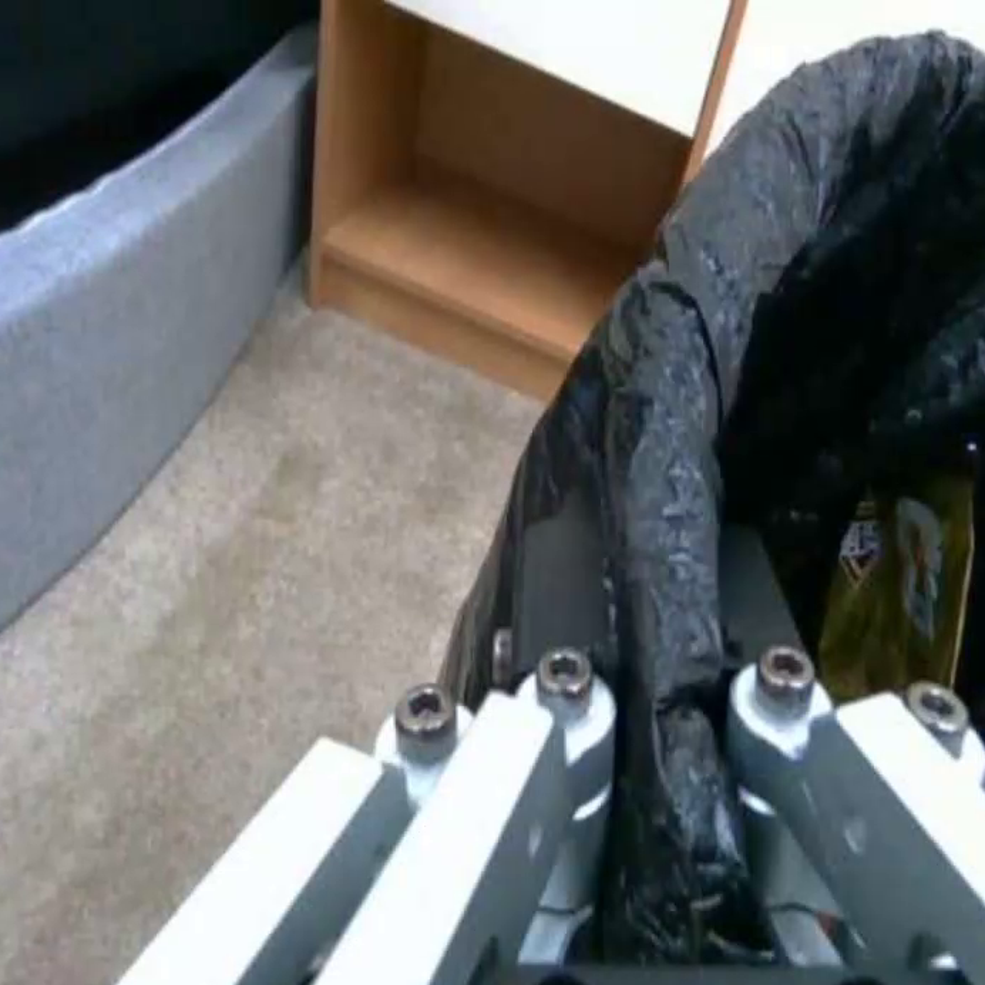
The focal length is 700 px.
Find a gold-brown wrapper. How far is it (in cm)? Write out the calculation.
Position in the image: (901, 585)
Edges: (835, 567), (968, 584)
Apparent size = √((968 - 835)² + (584 - 567)²) = 134 px
Real size ≈ 3.9 cm
Depth = focal length × real size / apparent size = 700 × 3.9 / 134 = 20.4 cm
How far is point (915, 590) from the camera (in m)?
0.212
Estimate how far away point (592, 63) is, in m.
0.664
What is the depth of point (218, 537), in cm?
58.4
